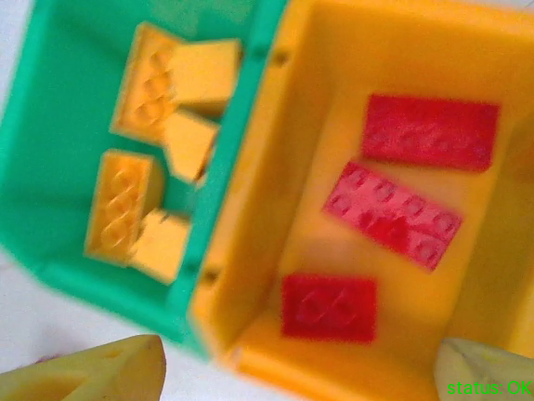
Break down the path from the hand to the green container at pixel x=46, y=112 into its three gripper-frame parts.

You'd move 12.5 cm to the left, 4.1 cm up and 11.4 cm forward.

